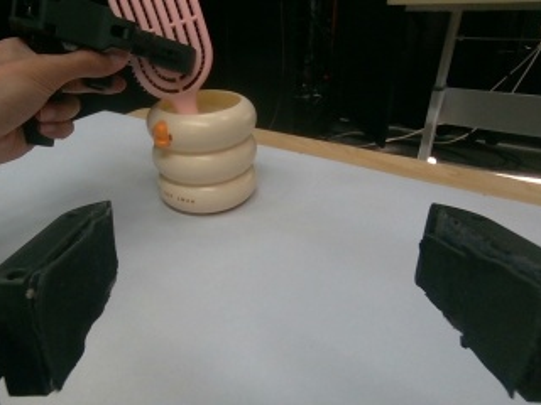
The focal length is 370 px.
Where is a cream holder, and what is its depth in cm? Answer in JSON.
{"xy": [207, 147], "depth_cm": 31.7}
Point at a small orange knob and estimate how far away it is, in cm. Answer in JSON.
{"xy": [161, 132], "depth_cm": 31.4}
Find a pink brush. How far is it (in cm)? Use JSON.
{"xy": [171, 19], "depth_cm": 31.0}
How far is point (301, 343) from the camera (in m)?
0.23
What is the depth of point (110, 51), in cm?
27.4
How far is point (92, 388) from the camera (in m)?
0.21
